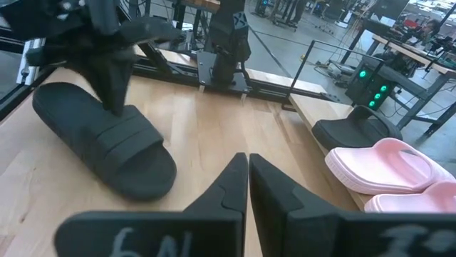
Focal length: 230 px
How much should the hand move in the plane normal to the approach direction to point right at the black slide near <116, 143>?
The gripper should go 14.7 cm to the left and 6.2 cm down.

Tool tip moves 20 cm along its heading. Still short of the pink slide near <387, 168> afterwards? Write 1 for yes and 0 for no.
1

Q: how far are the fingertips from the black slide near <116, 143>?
Something like 22.5 cm.

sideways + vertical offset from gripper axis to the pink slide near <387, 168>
In the end effector's frame, pointing the fingers straight at the pink slide near <387, 168> calls for a shift of 25.1 cm to the right and 14.6 cm down.

